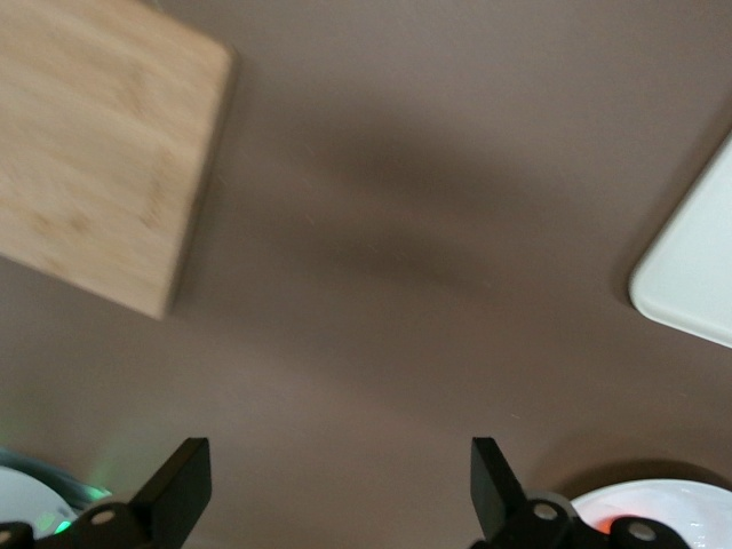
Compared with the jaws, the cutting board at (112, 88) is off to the left.
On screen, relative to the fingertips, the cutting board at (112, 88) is higher.
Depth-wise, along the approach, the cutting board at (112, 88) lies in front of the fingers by 0.162 m.
